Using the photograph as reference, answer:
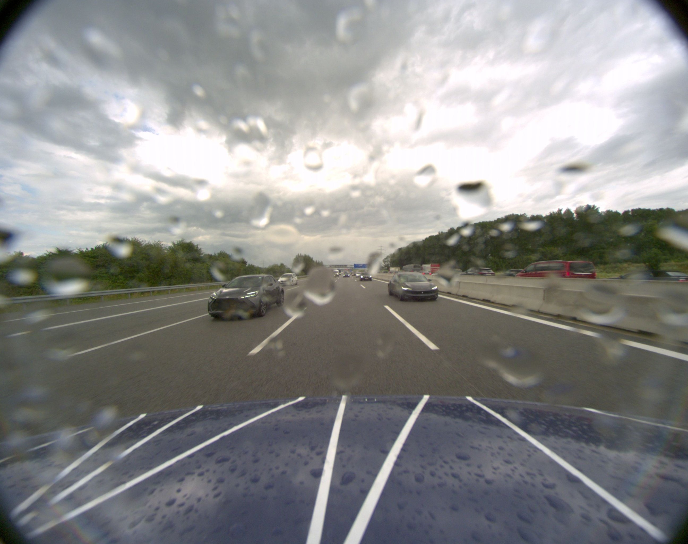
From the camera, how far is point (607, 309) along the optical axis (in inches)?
238

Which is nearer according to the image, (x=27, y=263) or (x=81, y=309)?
(x=81, y=309)

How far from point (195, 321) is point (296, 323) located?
4.02 m

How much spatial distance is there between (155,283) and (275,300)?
32932 mm

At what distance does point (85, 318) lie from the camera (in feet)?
33.4

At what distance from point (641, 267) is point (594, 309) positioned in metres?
56.9

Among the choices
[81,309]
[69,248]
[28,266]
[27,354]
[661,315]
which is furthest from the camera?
[69,248]

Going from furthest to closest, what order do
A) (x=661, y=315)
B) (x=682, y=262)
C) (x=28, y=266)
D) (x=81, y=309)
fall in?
(x=682, y=262)
(x=28, y=266)
(x=81, y=309)
(x=661, y=315)

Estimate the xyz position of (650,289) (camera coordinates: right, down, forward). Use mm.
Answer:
(10989, 545, 8693)

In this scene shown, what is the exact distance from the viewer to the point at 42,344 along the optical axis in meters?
6.32

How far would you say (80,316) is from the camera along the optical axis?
1099 centimetres

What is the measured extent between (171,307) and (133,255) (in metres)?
25.5

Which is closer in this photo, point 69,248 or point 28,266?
point 28,266

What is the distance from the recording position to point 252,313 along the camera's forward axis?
8245 millimetres

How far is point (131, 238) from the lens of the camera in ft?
114

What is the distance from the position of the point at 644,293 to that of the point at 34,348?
18959 millimetres

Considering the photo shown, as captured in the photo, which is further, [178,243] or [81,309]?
[178,243]

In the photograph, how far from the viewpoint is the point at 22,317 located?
11326mm

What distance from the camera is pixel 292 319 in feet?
27.7

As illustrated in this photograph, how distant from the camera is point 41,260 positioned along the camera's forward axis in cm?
2786

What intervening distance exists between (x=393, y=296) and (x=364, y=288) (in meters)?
7.69

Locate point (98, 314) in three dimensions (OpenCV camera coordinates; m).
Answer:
(-11.55, 1.85, 11.32)

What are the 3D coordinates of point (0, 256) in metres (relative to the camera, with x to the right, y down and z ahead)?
(-37.45, -1.98, 26.21)
